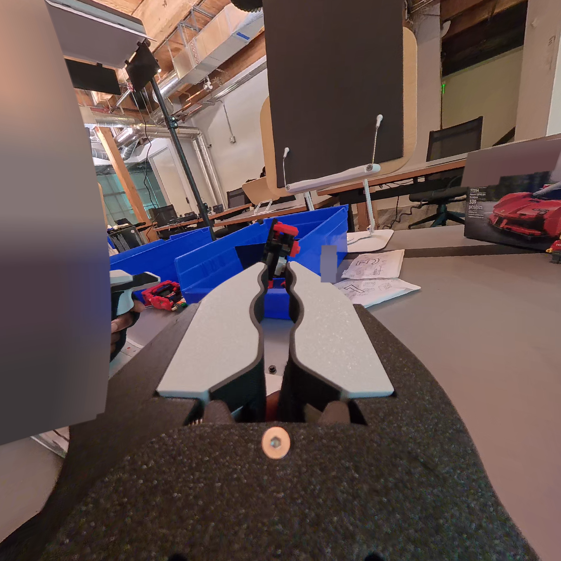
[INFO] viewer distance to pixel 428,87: 475cm
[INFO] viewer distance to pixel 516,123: 380cm
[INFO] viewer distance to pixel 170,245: 56cm
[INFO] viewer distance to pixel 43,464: 20cm
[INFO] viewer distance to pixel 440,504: 4cm
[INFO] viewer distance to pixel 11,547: 13cm
